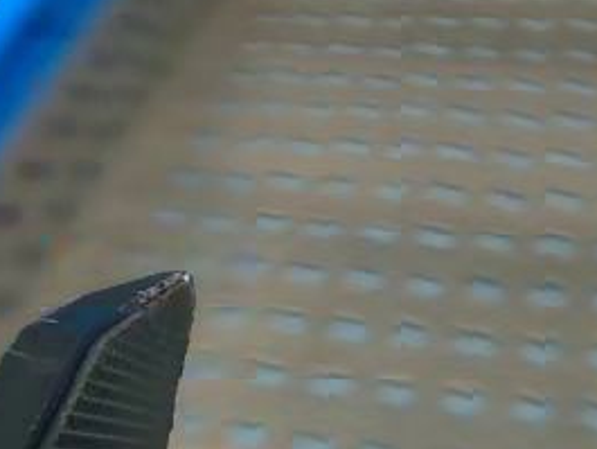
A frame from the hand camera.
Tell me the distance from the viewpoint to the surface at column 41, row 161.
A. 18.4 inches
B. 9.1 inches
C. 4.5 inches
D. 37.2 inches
B
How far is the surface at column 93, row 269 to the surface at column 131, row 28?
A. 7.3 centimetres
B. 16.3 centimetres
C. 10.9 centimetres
A
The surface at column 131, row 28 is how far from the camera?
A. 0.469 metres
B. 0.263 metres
B
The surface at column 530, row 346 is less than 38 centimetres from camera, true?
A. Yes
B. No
A
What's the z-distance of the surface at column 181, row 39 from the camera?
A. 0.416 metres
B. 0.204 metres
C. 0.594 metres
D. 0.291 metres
D
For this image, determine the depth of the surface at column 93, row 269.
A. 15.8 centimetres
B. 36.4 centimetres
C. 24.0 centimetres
C
